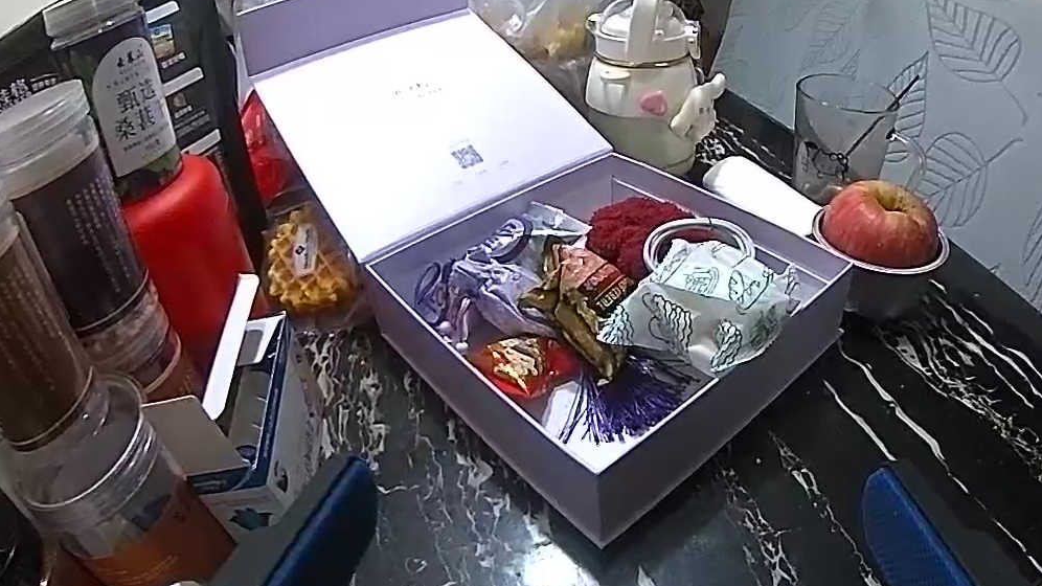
### If a person has spotted the apple, is looking leftward in the picture the right advice for finding the purple tassel?
yes

### Reading the photo row by row from the bottom, which of the apple or the purple tassel would you reach first?
the purple tassel

### Horizontally speaking, is the purple tassel between the apple and the right edge of the image?
no

